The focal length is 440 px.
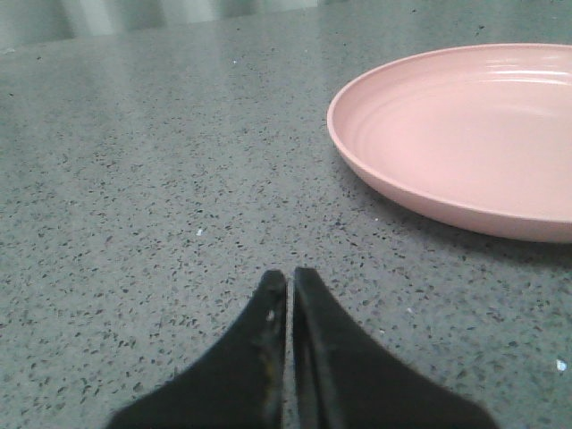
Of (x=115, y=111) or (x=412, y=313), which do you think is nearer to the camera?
(x=412, y=313)

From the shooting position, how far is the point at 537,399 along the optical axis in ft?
0.448

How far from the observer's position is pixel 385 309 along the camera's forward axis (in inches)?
6.68

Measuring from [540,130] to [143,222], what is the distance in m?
0.231

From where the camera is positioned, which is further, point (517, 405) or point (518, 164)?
point (518, 164)

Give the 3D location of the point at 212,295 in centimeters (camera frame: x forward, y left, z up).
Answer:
(18.5, 3.1, -4.1)

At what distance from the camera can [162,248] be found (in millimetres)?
214

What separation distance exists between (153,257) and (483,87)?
25.1 cm

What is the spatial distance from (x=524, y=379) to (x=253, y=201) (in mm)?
146

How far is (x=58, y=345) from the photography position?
0.171 meters

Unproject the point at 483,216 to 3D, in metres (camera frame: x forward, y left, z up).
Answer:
(0.170, -0.076, -0.008)

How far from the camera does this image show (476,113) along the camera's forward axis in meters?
0.288

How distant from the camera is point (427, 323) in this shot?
6.40 inches

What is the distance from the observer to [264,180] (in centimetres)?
25.5

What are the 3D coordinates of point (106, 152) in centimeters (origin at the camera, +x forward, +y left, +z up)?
(30.6, 12.4, 3.1)

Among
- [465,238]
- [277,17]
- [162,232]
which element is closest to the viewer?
[465,238]

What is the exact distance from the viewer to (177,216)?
0.234 meters

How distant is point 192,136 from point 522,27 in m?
0.356

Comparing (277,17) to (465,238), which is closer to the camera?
(465,238)

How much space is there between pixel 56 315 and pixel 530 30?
0.470 meters

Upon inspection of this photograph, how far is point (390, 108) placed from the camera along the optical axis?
29.7 centimetres

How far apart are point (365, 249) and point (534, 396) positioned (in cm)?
8.3

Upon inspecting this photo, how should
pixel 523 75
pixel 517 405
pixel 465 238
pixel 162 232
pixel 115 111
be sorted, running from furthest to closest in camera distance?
pixel 115 111 → pixel 523 75 → pixel 162 232 → pixel 465 238 → pixel 517 405
